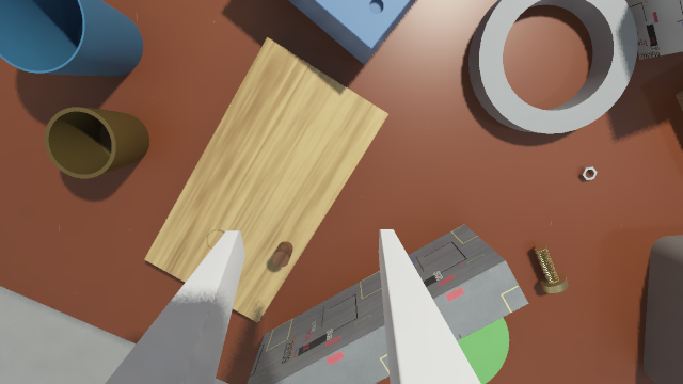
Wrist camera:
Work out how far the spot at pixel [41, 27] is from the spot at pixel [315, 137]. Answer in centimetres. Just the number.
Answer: 19.1
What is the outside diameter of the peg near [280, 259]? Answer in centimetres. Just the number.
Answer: 1.2
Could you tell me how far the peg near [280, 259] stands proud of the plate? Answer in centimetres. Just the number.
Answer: 2.4
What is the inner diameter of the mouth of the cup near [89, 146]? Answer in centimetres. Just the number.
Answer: 4.0
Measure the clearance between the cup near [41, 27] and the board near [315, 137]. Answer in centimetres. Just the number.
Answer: 7.5
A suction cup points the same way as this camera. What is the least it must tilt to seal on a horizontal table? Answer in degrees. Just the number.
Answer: 11
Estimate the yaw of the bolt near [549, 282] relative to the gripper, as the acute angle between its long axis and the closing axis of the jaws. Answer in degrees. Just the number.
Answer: 66
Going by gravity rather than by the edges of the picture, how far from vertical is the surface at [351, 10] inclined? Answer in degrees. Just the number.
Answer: 90
